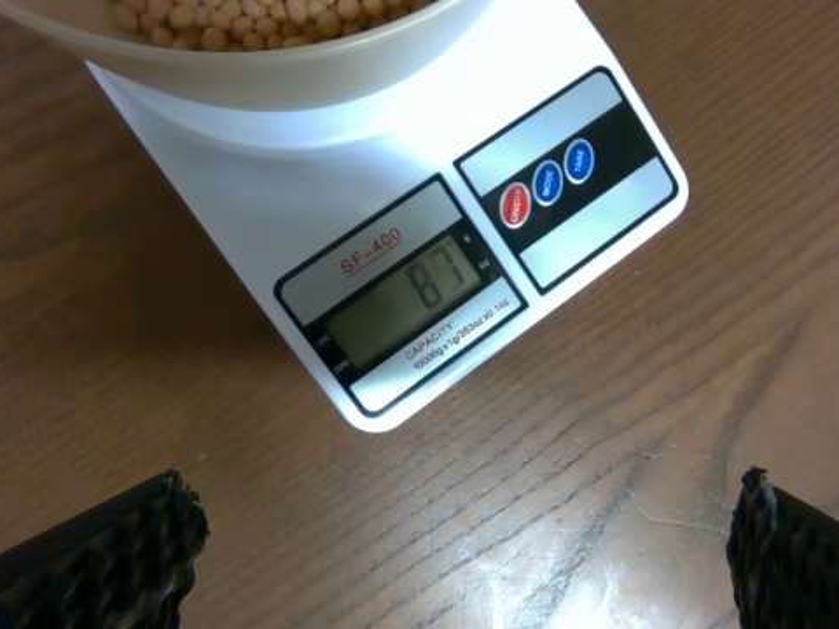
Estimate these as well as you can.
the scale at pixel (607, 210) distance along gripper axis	13.5 cm
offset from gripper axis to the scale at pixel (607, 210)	5.1 cm to the right; 1.5 cm up
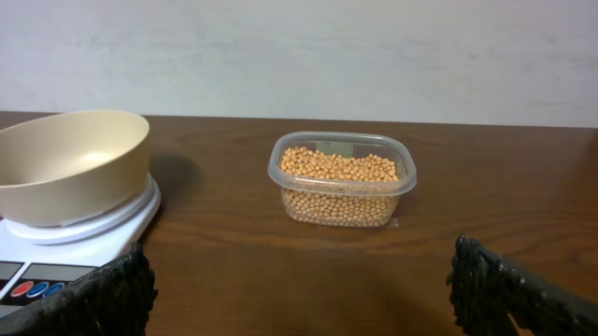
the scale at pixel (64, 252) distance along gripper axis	15.2 cm
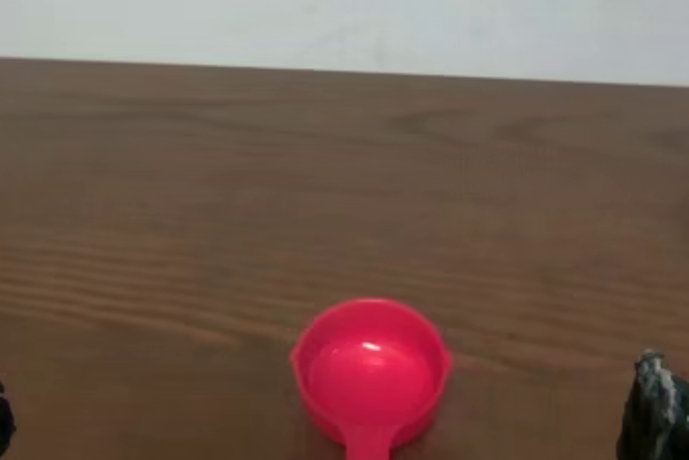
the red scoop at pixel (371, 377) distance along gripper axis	15.1 cm
